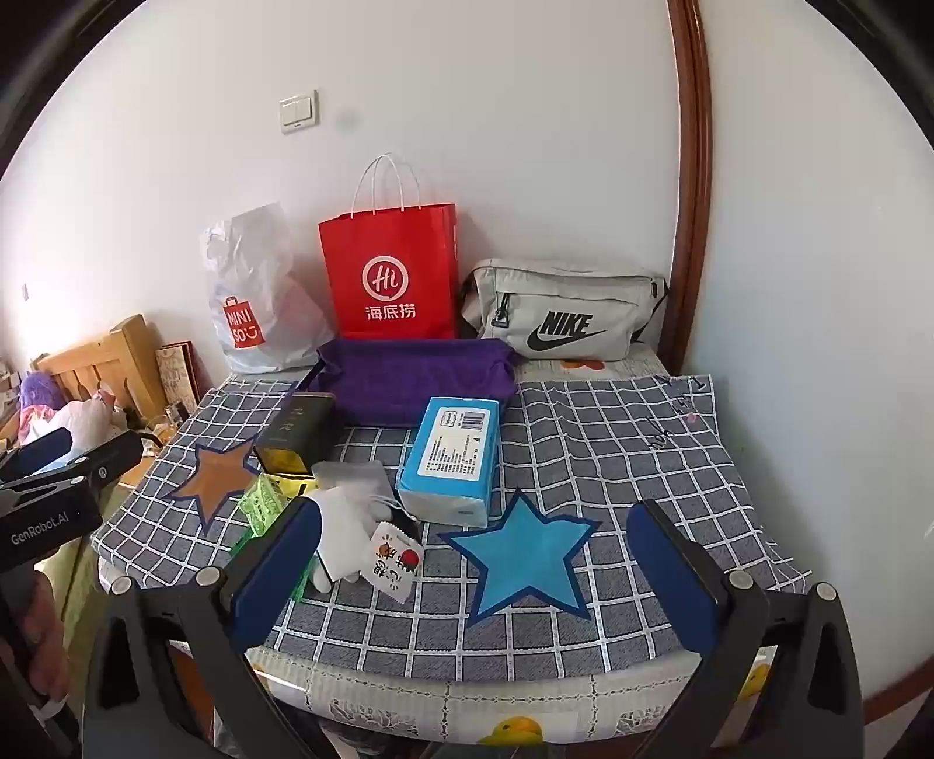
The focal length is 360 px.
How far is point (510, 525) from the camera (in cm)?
36.7
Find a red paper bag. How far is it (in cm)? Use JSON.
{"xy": [390, 262], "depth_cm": 58.3}
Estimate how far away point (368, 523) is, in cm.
33.0
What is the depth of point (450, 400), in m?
0.464
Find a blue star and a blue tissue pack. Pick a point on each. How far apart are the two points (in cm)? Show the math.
Blue star: at (523, 554), depth ≈ 33.4 cm
Blue tissue pack: at (445, 478), depth ≈ 35.7 cm
Offset across the image ≈ 10.9 cm
Depth offset = 35.7 - 33.4 = 2.3 cm
Straight-line distance = sqrt(offset across the image^2 + depth offset^2) = sqrt(10.9^2 + 2.3^2) = 11.1 cm
